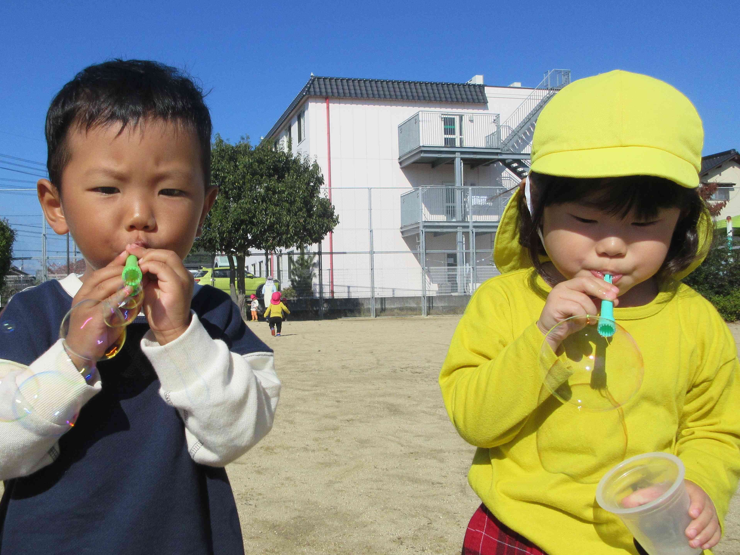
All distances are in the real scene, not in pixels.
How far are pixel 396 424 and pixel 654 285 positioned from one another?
381cm

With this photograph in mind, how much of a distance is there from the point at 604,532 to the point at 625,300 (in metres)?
0.52

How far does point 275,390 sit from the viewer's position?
4.71 ft

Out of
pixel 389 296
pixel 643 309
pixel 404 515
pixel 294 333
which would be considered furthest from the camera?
pixel 389 296

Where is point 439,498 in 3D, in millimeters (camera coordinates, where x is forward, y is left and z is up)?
(3476, -386, -1235)

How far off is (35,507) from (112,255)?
540 millimetres

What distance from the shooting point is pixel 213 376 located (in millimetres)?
1251

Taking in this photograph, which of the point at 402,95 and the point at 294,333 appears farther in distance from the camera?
the point at 402,95

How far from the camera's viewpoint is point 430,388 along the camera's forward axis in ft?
22.2

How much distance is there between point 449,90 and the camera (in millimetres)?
25591

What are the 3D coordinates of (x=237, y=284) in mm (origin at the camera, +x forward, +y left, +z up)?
(17549, 3777, -196)

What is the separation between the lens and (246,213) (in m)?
16.2

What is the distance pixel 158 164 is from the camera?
4.39ft

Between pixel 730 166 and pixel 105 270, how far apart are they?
33.2 m

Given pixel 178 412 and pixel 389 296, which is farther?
pixel 389 296

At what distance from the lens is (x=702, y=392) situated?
1.41 meters

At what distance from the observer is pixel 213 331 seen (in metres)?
1.49

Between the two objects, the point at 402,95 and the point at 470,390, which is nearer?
the point at 470,390

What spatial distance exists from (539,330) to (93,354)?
2.95 feet

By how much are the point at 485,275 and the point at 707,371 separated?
694 inches

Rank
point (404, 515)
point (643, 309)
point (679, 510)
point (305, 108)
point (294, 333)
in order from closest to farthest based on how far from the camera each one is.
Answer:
1. point (679, 510)
2. point (643, 309)
3. point (404, 515)
4. point (294, 333)
5. point (305, 108)

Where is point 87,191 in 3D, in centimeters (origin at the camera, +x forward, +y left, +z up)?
(132, 60, 19)

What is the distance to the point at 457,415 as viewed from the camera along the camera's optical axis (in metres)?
1.36
